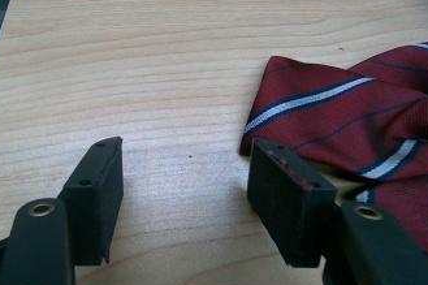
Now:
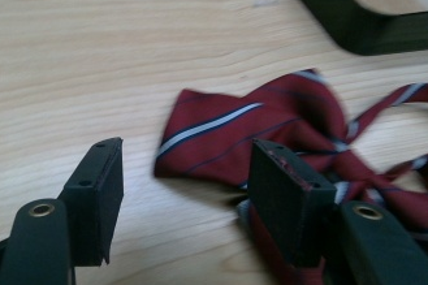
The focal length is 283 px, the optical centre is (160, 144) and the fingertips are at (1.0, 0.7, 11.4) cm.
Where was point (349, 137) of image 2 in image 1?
out of view
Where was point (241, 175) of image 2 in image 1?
[362, 159]
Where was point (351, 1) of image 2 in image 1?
out of view
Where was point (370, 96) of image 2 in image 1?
out of view
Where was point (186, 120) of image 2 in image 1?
[280, 92]
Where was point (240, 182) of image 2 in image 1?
[360, 168]
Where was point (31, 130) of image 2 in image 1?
[97, 90]
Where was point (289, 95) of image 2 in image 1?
[410, 70]
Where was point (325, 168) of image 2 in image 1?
out of view
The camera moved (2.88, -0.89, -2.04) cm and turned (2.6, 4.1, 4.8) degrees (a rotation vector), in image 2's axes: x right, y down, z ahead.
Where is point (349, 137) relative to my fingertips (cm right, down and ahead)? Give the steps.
Same point in image 1: out of view, so can't triangulate
Depth ≈ 14.4 cm
Right of the camera = (x − centre x) × depth / focal length = (349 − 160) × 14.4 / 283 = 9.6 cm
Down from the camera = (y − centre y) × depth / focal length = (137 − 144) × 14.4 / 283 = -0.4 cm
Offset = (right, down, depth) − fingertips = (9.6, -0.4, 14.4) − (1.0, 0.7, 11.4) = (8.6, -1.1, 3.0) cm
Between the fingers? no
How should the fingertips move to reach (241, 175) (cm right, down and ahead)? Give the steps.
Same point in image 1: (362, 159)
Lens distortion: small
Without the rotation = (362, 159) rotated by (-2.6, -4.1, -4.8) degrees = (334, 156)
Disparity in x = 334 − 241 = 93 px
Pixels from centre = 334 − 160 = 174 px
Depth = (focal length × move right − pixels from centre × move ahead) / disparity = (283 × 2.88 − 174 × (-2.04)) / 93 = (815.04 − (-354.96)) / 93 = 1170 / 93 = 12.6 cm
Right of the camera = (x − centre x) × depth / focal length = (241 − 160) × 12.6 / 283 = 3.6 cm
Down from the camera = (y − centre y) × depth / focal length = (175 − 144) × 12.6 / 283 = 1.4 cm
Offset = (right, down, depth) − fingertips = (3.6, 1.4, 12.6) − (1.0, 0.7, 11.4) = (2.6, 0.7, 1.2) cm
Between the fingers? maybe
